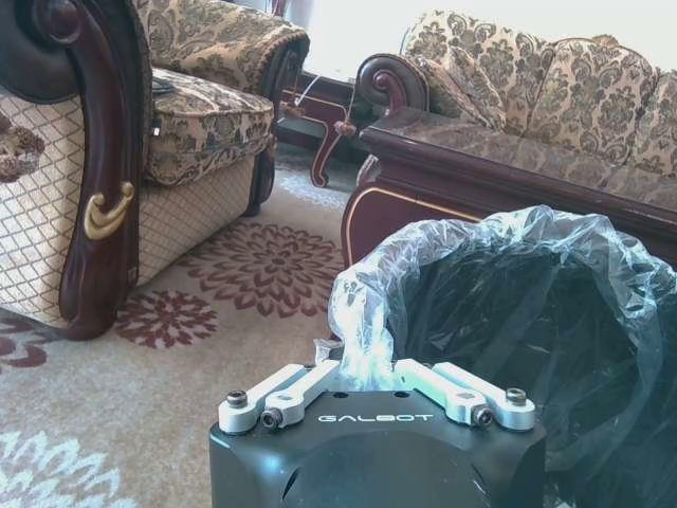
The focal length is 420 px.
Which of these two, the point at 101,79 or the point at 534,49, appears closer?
the point at 101,79

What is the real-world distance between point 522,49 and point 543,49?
0.111 m

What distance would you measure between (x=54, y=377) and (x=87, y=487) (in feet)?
0.752

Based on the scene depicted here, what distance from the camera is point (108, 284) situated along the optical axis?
2.512ft

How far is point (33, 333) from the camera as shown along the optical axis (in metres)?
0.772

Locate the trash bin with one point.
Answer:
(550,350)

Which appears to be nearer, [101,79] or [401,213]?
[101,79]

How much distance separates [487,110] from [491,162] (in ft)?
4.156

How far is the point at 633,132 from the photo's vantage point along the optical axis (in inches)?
81.95

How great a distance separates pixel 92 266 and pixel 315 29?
7.391 ft

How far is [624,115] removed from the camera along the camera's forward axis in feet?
6.787

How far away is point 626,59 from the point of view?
6.650 feet

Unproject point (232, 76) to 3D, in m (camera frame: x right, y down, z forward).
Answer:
(-0.311, -0.530, 1.196)

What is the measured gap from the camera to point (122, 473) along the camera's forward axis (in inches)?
22.99

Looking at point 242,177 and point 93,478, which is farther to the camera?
point 242,177

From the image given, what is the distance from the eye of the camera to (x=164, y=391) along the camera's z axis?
0.730 m

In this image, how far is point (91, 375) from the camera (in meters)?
0.722

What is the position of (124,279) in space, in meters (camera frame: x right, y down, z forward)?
(-0.427, 0.039, 0.822)
